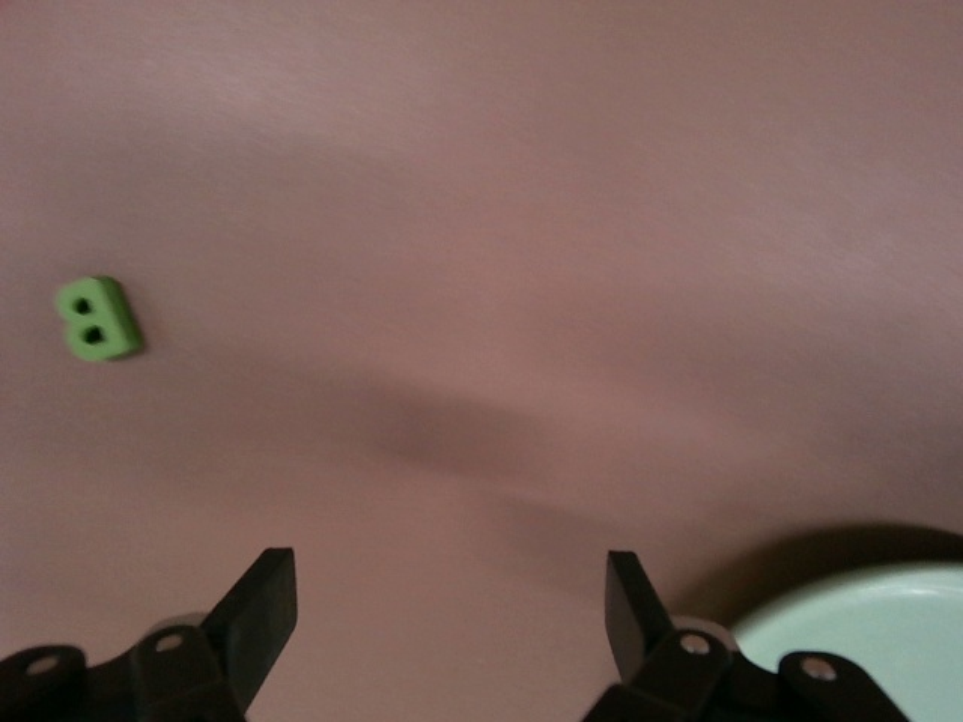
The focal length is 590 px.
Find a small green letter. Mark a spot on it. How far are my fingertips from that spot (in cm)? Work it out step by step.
Where the fingertips would meet: pixel (449, 587), depth ~ 16.4 cm
Small green letter: pixel (101, 327), depth ~ 22.5 cm
Forward = object depth - fingertip depth = 22.5 - 16.4 = 6.1 cm
Right of the fingertips ~ -14.0 cm
Down from the fingertips ~ -7.8 cm
Distance = sqrt(forward**2 + right**2 + down**2) = sqrt(6.1**2 + (-14.0)**2 + (-7.8)**2) = 17.1 cm
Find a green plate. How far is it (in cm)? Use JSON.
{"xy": [888, 617], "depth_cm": 22.3}
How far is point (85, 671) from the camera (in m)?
0.10
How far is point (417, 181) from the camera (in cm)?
20.7
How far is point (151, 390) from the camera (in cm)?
24.0
